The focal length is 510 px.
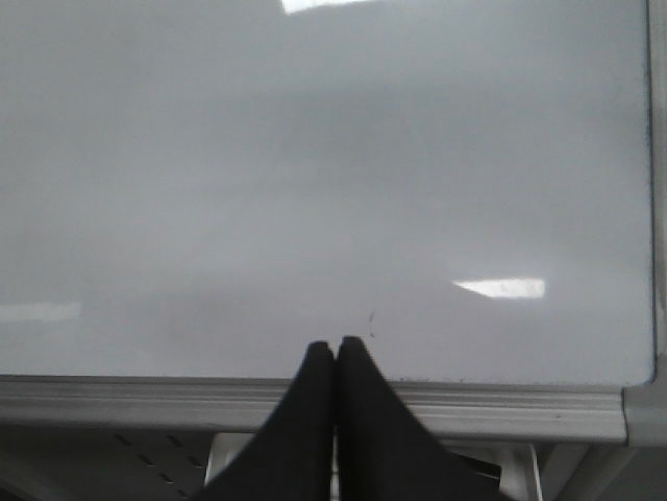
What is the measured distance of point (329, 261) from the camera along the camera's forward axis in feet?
0.65

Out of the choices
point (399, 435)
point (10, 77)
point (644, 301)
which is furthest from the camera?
point (10, 77)

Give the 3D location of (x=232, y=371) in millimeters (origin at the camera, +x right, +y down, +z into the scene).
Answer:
(-41, 51, 201)

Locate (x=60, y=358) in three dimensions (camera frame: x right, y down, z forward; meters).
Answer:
(-0.113, 0.049, 0.211)

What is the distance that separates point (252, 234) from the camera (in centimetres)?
20.1

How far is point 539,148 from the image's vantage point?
187 mm

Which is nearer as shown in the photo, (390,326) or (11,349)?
(390,326)

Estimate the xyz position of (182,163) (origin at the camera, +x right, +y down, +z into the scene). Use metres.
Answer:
(-0.062, -0.030, 0.204)

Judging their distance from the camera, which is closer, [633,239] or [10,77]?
[633,239]

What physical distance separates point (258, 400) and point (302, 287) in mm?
46

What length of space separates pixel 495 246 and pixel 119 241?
0.486 feet

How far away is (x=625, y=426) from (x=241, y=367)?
140 mm

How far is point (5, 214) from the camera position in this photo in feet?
0.70

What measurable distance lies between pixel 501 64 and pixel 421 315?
97mm

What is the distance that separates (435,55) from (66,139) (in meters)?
0.15

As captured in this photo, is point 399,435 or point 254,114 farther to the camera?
point 254,114

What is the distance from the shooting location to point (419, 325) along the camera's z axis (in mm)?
192

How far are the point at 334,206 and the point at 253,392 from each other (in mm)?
79

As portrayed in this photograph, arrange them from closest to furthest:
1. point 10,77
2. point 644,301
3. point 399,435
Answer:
point 399,435
point 644,301
point 10,77

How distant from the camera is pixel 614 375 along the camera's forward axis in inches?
7.17

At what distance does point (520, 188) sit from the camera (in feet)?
0.62

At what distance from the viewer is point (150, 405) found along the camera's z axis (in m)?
0.20

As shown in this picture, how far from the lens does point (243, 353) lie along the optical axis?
20.1 centimetres
